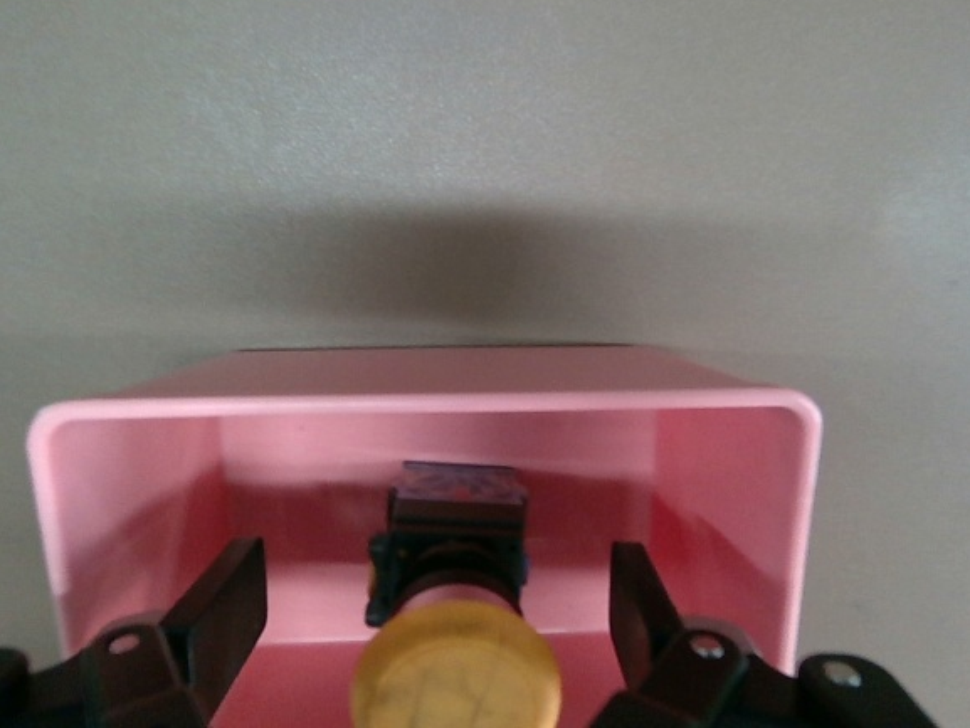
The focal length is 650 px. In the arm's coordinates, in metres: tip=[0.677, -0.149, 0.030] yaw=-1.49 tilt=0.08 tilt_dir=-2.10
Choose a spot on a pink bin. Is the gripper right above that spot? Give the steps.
Pink bin: at (634, 443)
Where the gripper would land: (443, 563)
Error right in the picture ≈ 0.058 m
Error up in the picture ≈ 0.018 m
Picture right, in the arm's axes = (cos(yaw), sin(yaw)) = (cos(-1.49), sin(-1.49)) = (0.081, -0.997)
Picture up, in the arm's axes = (-sin(yaw), cos(yaw)) = (0.997, 0.081)
Move = error right × picture right + error up × picture up = 0.058 × (0.081, -0.997) + 0.018 × (0.997, 0.081) = (0.023, -0.056) m
Goal = tip + move = (0.677, -0.149) + (0.023, -0.056) = (0.700, -0.205) m
Length of the move = √(0.023² + (-0.056)²) = 0.061 m
Lined up (within 0.02 m)? 0.061 ≥ 0.02, so no
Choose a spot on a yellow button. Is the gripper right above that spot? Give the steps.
Yellow button: at (451, 664)
Where the gripper would land: (443, 563)
Error right in the picture ≈ 0.001 m
Error up in the picture ≈ 0.007 m (measured in the arm's xy plane; from this camera angle, the point appears below the landing spot)
Picture right, in the arm's axes = (cos(yaw), sin(yaw)) = (cos(-1.49), sin(-1.49)) = (0.081, -0.997)
Picture up, in the arm's axes = (-sin(yaw), cos(yaw)) = (0.997, 0.081)
Move = error right × picture right + error up × picture up = 0.001 × (0.081, -0.997) + 0.007 × (0.997, 0.081) = (0.007, 0.000) m
Goal = tip + move = (0.677, -0.149) + (0.007, 0.000) = (0.684, -0.149) m
Length of the move = √(0.007² + 0.000²) = 0.007 m
Lined up (within 0.02 m)? 0.007 < 0.02, so yes
